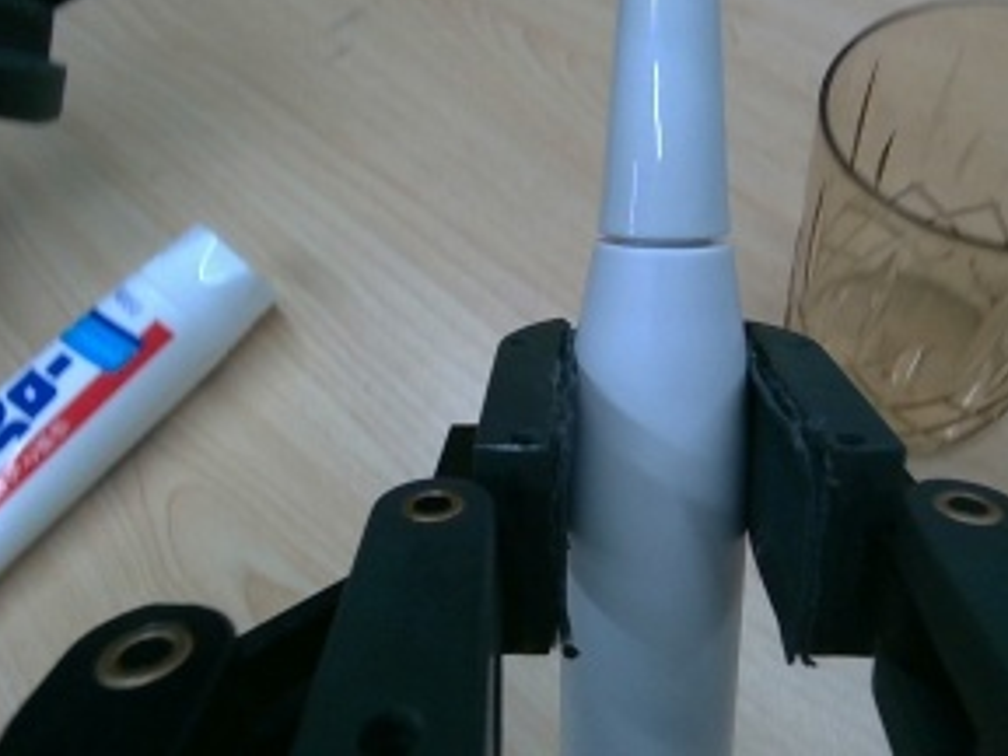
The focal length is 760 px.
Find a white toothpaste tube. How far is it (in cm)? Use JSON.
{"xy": [36, 442], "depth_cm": 22.7}
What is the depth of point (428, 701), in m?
0.048
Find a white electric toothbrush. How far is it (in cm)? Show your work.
Position in the image: (659, 267)
Edge pixels: (575, 333), (743, 340)
Span in pixels = sqrt((743 - 575)**2 + (340 - 333)**2) = 168 px
Actual span ~ 2.0 cm
Depth = focal length * actual span / span in pixels = 760 * 2.0 / 168 = 9.0 cm
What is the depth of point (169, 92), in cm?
36.2
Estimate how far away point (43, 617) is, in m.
0.226
